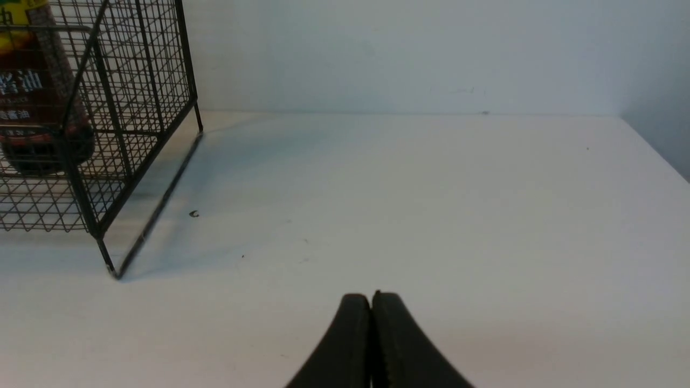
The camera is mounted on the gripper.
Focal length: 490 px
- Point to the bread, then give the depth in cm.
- Bread not found.
